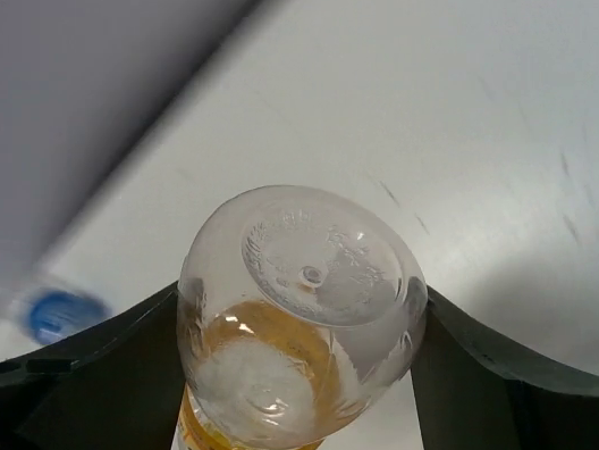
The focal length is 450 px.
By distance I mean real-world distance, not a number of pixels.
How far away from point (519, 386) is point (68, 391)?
71 mm

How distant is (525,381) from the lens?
0.224ft

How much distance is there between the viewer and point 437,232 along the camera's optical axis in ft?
1.049

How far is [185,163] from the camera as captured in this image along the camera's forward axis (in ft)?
1.487

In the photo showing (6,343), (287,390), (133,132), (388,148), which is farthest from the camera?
(6,343)

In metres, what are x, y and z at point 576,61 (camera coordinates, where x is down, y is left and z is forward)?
(-0.105, -0.179, 0.280)

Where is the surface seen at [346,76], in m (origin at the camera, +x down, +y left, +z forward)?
(-0.120, -0.039, 0.365)

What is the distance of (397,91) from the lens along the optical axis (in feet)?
1.120

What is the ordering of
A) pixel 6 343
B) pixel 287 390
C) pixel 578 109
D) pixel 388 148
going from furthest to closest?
1. pixel 6 343
2. pixel 388 148
3. pixel 578 109
4. pixel 287 390

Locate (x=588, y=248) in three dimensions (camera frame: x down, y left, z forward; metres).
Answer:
(0.015, -0.183, 0.270)

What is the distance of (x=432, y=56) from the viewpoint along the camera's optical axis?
329 millimetres

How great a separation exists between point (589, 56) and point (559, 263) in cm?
13.3

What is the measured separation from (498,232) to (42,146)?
1.546 feet

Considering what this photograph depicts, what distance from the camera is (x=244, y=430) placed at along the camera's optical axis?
0.382ft

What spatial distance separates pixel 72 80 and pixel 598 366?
0.505 m

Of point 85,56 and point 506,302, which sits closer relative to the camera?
point 506,302

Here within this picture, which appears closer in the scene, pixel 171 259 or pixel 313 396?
pixel 313 396

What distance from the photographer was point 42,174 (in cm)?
53.1

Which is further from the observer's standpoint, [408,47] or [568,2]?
[408,47]

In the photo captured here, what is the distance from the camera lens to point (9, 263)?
620 millimetres

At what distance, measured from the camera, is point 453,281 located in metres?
0.312

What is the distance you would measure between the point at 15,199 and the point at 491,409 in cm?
59.7

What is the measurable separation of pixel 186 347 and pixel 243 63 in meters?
0.347
